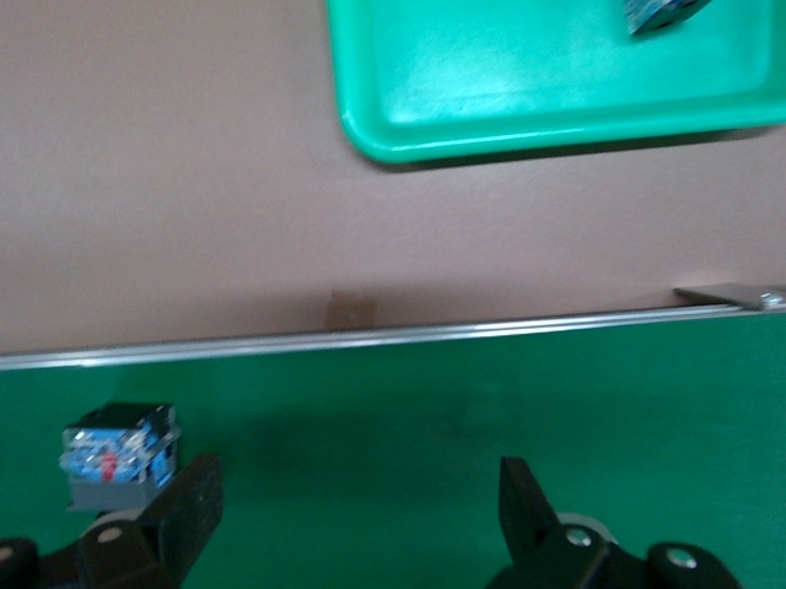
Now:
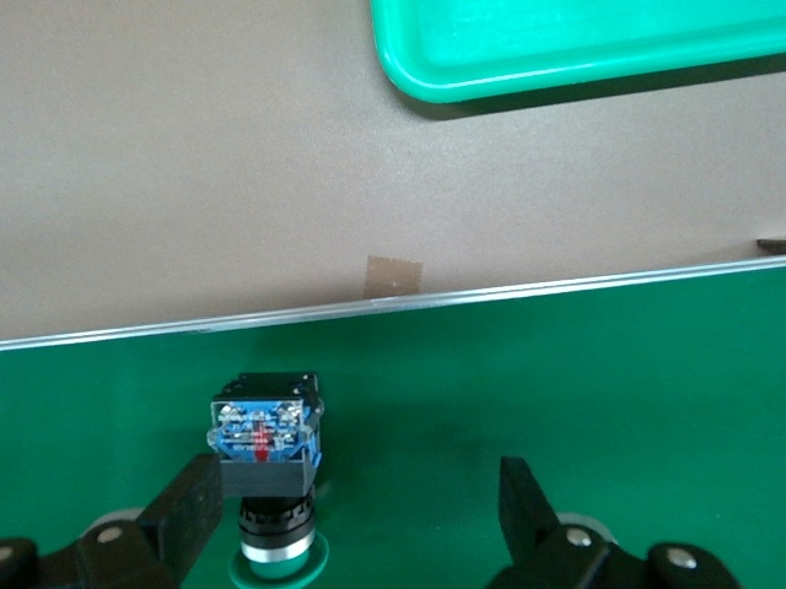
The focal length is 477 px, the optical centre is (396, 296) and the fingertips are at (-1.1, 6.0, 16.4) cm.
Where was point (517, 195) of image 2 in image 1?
[463, 242]
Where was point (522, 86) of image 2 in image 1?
[468, 151]
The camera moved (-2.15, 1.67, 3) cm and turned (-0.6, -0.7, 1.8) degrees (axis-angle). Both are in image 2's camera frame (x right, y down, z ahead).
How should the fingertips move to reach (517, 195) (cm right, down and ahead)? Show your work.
Same point in image 1: (463, 242)
Lens distortion: small
Corrected for the turn = (463, 242) rotated by (0.6, 0.7, -1.8) degrees = (467, 235)
Shift in x = 467 - 517 = -50 px
Pixels from centre = 467 - 396 = 71 px
Depth = (focal length × move right - pixels from centre × move ahead) / shift = (477 × (-2.15) - 71 × 3) / (-50) = (-1025.55 - 213) / (-50) = -1238.55 / (-50) = 24.8 cm
Right of the camera = (x - centre x) × depth / focal length = (517 - 396) × 24.8 / 477 = 6.3 cm
Down from the camera = (y - centre y) × depth / focal length = (195 - 296) × 24.8 / 477 = -5.3 cm
Offset = (right, down, depth) - fingertips = (6.3, -5.3, 24.8) - (-1.1, 6.0, 16.4) = (7.4, -11.3, 8.4) cm
Between the fingers? no
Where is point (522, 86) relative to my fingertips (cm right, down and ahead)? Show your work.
Same point in image 1: (468, 151)
Lens distortion: small
Corrected for the turn = (468, 151) rotated by (0.6, 0.7, -1.8) degrees = (470, 143)
Shift in y = 143 - 86 = 57 px
Pixels from centre = 143 - 296 = -153 px
Depth = (focal length × move down - pixels from centre × move ahead) / shift = (477 × 1.67 - (-153) × 3) / 57 = (796.59 - (-459)) / 57 = 1255.59 / 57 = 22.0 cm
Right of the camera = (x - centre x) × depth / focal length = (522 - 396) × 22.0 / 477 = 5.8 cm
Down from the camera = (y - centre y) × depth / focal length = (86 - 296) × 22.0 / 477 = -9.7 cm
Offset = (right, down, depth) - fingertips = (5.8, -9.7, 22.0) - (-1.1, 6.0, 16.4) = (6.9, -15.7, 5.6) cm
Between the fingers? no
